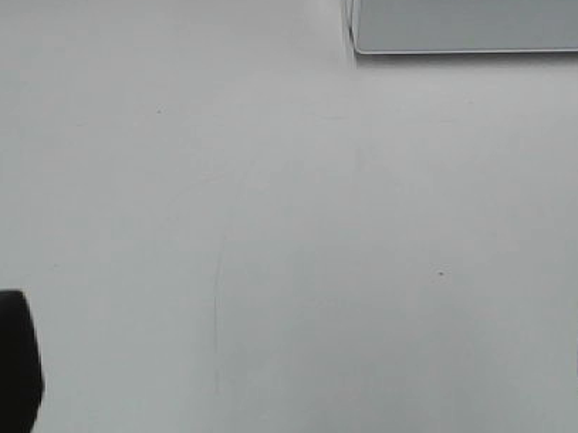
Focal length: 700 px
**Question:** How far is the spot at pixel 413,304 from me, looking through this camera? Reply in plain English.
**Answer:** Seen from the camera, the spot at pixel 413,304 lies at a depth of 39.6 centimetres.

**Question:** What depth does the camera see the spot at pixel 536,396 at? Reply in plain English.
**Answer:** The distance between the lens and the spot at pixel 536,396 is 36.2 centimetres.

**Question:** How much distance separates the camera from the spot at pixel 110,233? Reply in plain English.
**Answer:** From where the picture was taken, the spot at pixel 110,233 is about 42.8 centimetres away.

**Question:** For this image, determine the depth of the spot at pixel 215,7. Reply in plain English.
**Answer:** The camera's distance to the spot at pixel 215,7 comes out to 57.3 centimetres.

